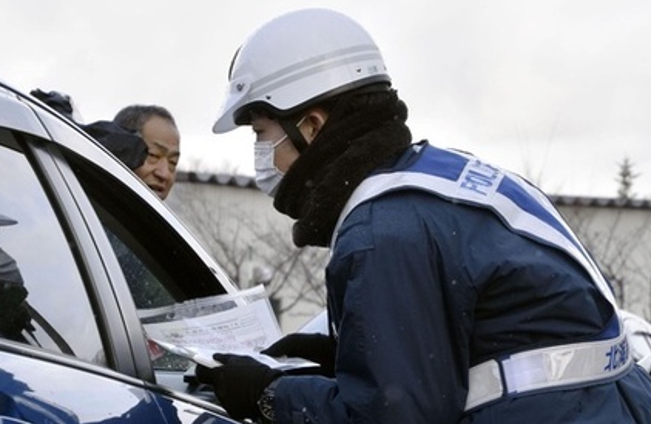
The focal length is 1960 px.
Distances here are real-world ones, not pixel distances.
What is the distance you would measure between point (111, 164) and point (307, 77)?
1.55 feet

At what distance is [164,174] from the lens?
766cm

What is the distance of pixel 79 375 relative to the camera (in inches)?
127

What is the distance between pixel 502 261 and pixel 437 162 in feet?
0.81

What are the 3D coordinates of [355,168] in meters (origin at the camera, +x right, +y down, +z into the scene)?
(0.06, -0.08, 3.80)

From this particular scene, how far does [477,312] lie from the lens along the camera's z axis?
3717 millimetres

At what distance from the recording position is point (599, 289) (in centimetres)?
389

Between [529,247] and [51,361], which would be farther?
[529,247]

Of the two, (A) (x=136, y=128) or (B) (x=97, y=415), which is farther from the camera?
(A) (x=136, y=128)

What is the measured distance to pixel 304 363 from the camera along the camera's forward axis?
417cm

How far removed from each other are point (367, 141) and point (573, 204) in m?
49.2

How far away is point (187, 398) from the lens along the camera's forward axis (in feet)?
12.2

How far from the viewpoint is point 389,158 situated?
12.6ft

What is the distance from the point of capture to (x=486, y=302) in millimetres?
3700

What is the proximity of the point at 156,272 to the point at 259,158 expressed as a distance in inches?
16.6

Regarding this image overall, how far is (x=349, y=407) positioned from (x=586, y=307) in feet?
1.75

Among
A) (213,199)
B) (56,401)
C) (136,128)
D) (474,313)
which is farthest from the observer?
(213,199)

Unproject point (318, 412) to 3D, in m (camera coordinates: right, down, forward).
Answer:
(-0.01, 0.37, 3.64)

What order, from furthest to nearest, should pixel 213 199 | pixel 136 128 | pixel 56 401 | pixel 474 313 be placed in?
1. pixel 213 199
2. pixel 136 128
3. pixel 474 313
4. pixel 56 401

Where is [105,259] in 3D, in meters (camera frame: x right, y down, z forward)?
(-0.42, 0.09, 3.79)

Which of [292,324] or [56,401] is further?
[292,324]

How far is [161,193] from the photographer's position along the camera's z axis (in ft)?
25.8

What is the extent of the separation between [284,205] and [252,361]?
324 millimetres
